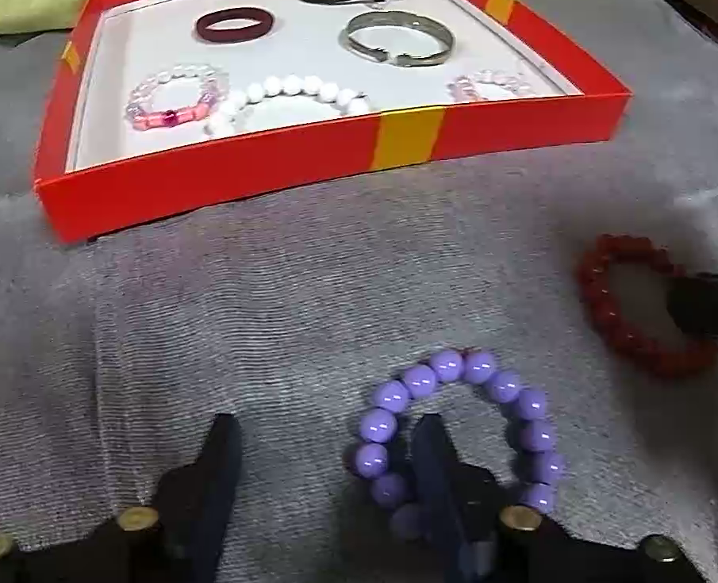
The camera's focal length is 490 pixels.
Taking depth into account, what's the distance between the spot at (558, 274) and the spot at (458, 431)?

About 0.073 meters

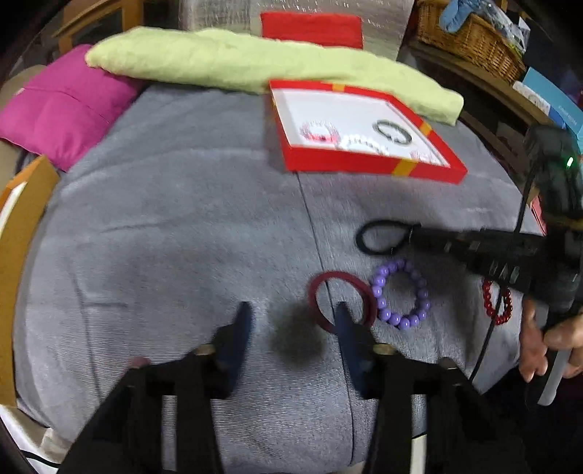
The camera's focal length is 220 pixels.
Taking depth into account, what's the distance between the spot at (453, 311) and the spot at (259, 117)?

About 0.342 meters

